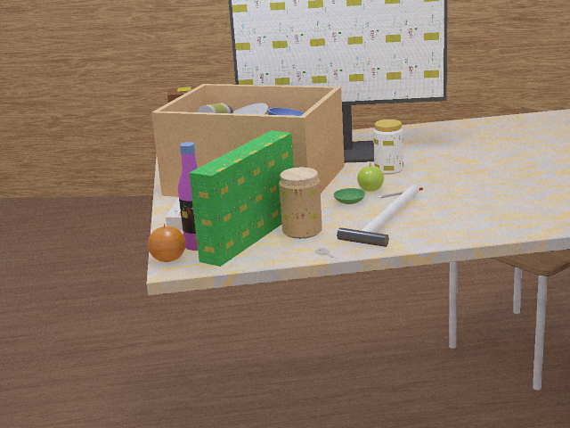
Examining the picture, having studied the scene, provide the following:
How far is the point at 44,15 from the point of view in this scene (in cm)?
462.0

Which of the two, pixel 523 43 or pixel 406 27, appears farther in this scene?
pixel 523 43

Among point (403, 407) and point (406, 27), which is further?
point (403, 407)

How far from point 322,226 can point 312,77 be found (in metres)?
0.573

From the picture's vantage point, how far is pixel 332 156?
7.161ft

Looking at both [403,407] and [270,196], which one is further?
[403,407]

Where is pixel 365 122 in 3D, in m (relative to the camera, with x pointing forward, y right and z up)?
(4.627, 0.442, 0.500)

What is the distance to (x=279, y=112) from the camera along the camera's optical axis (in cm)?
219.3

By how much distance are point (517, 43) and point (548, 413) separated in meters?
2.248

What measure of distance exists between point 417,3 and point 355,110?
2383 mm

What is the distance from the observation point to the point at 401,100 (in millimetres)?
2325

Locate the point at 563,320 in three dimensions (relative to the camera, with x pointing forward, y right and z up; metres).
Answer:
(3.311, 1.091, -0.417)

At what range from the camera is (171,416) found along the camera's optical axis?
287.9 cm

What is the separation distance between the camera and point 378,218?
1.870 meters

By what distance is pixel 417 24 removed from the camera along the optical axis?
224.6cm

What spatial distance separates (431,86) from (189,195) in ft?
2.801

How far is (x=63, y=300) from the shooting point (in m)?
3.748
